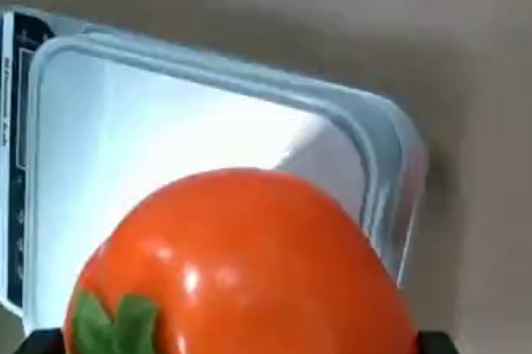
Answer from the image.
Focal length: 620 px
Operator: State the distance between the gripper fingertips and the orange-red tomato.
Robot: approx. 39 millimeters
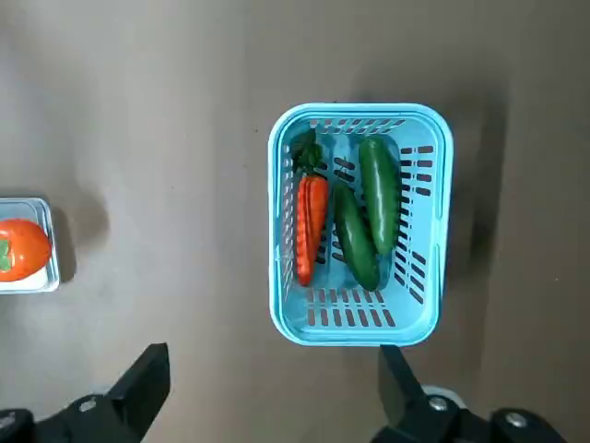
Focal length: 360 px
Operator: State the distance between the gripper fingertips and the cucumber @ column 357, row 246.
Robot: approx. 348 millimeters
